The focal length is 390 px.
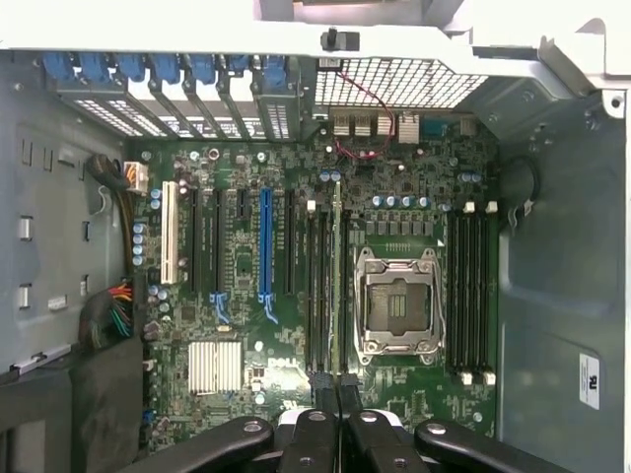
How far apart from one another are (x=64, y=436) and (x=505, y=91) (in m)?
0.335

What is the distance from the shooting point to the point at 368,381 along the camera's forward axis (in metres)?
0.341

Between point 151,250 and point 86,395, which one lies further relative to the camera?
point 151,250

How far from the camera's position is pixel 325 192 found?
1.120ft

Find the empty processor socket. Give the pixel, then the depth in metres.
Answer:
[396, 300], 0.341 metres

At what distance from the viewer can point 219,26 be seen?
0.189 metres

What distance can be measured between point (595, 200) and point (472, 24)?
0.755 feet

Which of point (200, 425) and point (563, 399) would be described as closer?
point (563, 399)

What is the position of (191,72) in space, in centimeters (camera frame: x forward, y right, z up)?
(22.5, -7.2, 9.9)

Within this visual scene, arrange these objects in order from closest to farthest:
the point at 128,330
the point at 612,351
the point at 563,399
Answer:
1. the point at 612,351
2. the point at 563,399
3. the point at 128,330

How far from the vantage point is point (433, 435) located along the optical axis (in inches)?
3.50

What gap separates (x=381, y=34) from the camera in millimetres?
193

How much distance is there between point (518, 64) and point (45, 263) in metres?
0.297

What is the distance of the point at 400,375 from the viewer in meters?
0.343

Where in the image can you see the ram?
[338, 286]

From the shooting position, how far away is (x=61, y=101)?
0.243 m

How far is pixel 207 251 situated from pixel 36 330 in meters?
0.140

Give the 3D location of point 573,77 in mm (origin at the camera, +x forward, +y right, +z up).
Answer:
(205, 138, 88)

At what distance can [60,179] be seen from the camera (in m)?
0.247
